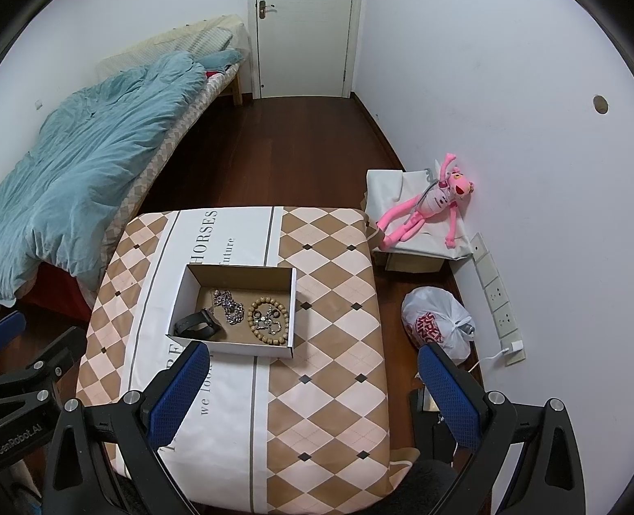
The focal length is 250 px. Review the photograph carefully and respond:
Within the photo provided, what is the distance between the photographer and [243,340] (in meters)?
0.367

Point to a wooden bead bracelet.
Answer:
(272, 321)

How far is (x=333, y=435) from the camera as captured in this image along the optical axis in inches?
11.50

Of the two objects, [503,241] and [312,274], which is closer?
[312,274]

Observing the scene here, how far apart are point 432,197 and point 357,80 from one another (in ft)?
5.897

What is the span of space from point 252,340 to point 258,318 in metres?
0.037

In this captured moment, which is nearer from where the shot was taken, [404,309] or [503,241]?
[503,241]

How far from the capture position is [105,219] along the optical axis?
1.487 ft

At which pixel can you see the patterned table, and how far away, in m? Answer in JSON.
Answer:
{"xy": [331, 321], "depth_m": 0.396}

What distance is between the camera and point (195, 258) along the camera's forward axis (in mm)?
453

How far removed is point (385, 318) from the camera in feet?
2.850

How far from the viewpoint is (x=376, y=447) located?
27.9 cm

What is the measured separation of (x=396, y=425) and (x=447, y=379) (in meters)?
0.782

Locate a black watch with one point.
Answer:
(195,324)

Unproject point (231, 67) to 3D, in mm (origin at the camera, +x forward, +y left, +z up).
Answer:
(1390, 622, 1429)

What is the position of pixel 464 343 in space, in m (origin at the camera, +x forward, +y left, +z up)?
(0.688, -0.486, -0.274)

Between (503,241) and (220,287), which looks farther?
(503,241)

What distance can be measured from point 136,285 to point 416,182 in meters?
1.036

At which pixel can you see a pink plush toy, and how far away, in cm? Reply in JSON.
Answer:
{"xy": [429, 207], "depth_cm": 84.0}

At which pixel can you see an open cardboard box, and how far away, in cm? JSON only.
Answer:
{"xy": [181, 298], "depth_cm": 34.1}

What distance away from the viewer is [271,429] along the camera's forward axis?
0.293m

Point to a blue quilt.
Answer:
[75,158]

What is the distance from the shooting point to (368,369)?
35.1 cm
